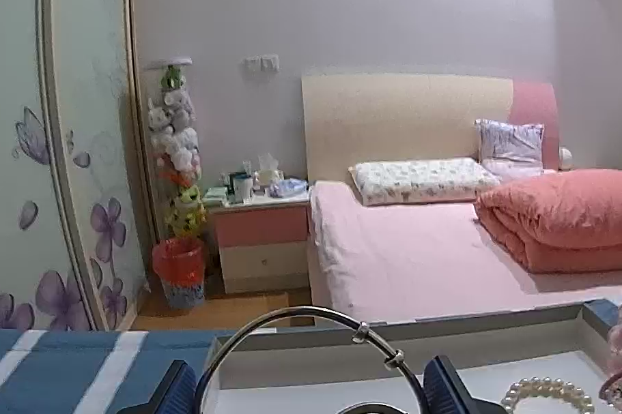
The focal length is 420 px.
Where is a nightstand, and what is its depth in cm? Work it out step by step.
Pixel: (261, 234)
Edge pixels: (258, 197), (266, 290)
Size in pixels = √((266 − 258)² + (290 − 197)²) = 93 px
Actual size ≈ 45.7 cm
Depth = focal length × actual size ÷ size in pixels = 420 × 45.7 ÷ 93 = 206.4 cm
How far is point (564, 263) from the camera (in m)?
1.078
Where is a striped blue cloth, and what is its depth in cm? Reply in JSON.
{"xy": [3, 397], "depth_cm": 28.0}
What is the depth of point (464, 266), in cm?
118.9
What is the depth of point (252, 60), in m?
1.968
